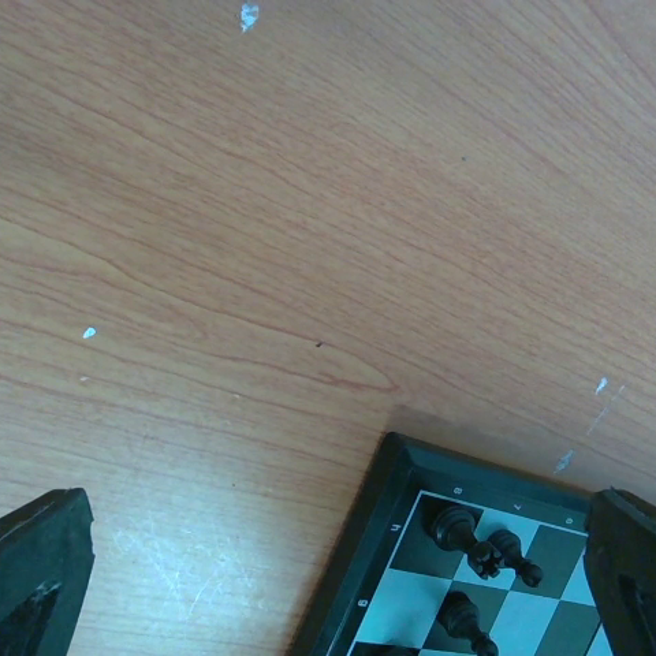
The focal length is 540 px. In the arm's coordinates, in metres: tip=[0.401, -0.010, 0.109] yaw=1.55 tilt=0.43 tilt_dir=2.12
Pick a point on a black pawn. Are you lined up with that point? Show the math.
Black pawn: at (459, 615)
Spot straight below the gripper: (237, 379)
Gap right in the picture ≈ 0.080 m
Gap up in the picture ≈ -0.102 m
Picture right, in the arm's axes = (cos(yaw), sin(yaw)) = (cos(1.55), sin(1.55)) = (0.021, 1.000)
Picture up, in the arm's axes = (-sin(yaw), cos(yaw)) = (-1.000, 0.021)
Move = gap right × picture right + gap up × picture up = 0.080 × (0.021, 1.000) + (-0.102) × (-1.000, 0.021) = (0.104, 0.078) m
New position = tip + move = (0.401, -0.010) + (0.104, 0.078) = (0.505, 0.068) m
Distance to move = √(0.104² + 0.078²) = 0.130 m
Lined up (within 0.02 m)? 0.130 ≥ 0.02, so no
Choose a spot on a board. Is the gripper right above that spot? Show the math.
Board: at (387, 581)
Spot straight below the gripper: (237, 379)
Gap right in the picture ≈ 0.050 m
Gap up in the picture ≈ -0.081 m
Picture right, in the arm's axes = (cos(yaw), sin(yaw)) = (cos(1.55), sin(1.55)) = (0.021, 1.000)
Picture up, in the arm's axes = (-sin(yaw), cos(yaw)) = (-1.000, 0.021)
Move = gap right × picture right + gap up × picture up = 0.050 × (0.021, 1.000) + (-0.081) × (-1.000, 0.021) = (0.082, 0.048) m
New position = tip + move = (0.401, -0.010) + (0.082, 0.048) = (0.483, 0.038) m
Distance to move = √(0.082² + 0.048²) = 0.095 m
Lined up (within 0.02 m)? 0.095 ≥ 0.02, so no
